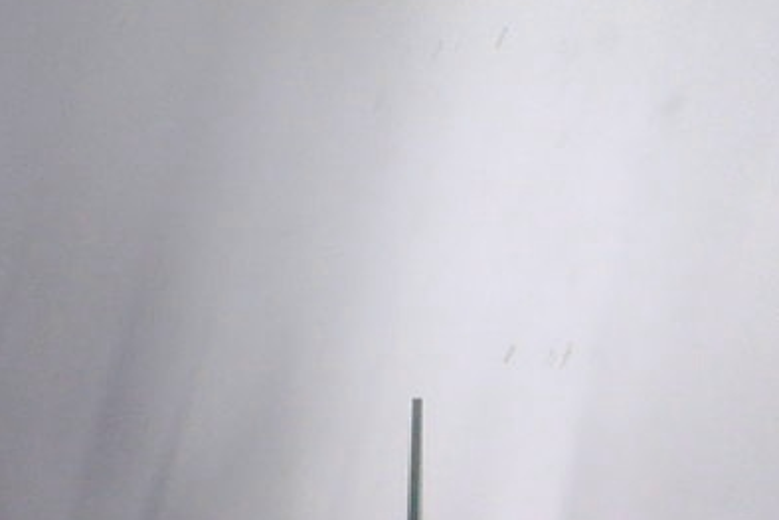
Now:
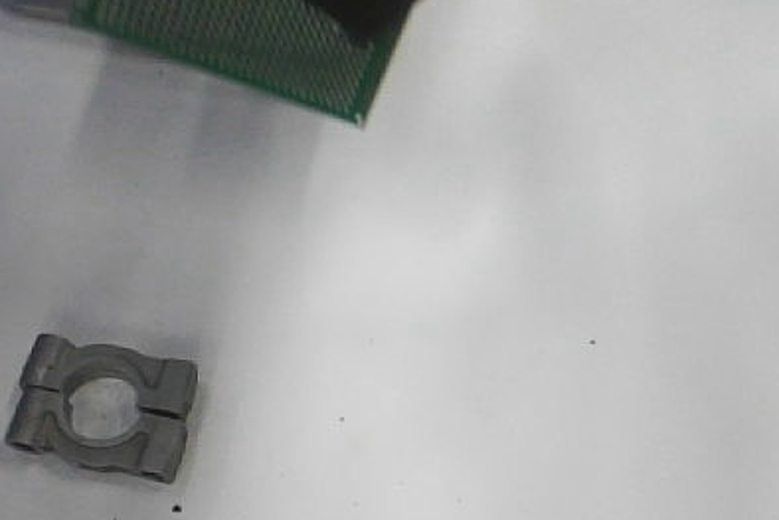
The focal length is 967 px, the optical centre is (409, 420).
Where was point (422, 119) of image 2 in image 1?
out of view
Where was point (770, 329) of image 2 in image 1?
out of view
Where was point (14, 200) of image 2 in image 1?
out of view
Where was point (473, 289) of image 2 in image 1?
out of view
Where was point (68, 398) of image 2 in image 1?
out of view
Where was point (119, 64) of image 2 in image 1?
out of view
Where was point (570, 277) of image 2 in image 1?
out of view
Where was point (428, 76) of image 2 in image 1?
out of view
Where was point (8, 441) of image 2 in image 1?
out of view
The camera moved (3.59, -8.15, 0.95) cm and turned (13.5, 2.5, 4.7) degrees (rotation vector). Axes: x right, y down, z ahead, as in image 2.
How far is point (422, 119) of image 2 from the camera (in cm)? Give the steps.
In image 1: out of view, so can't triangulate
Estimated depth ≈ 37.6 cm
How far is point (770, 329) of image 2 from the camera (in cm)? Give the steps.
In image 1: out of view, so can't triangulate
Estimated depth ≈ 35.1 cm
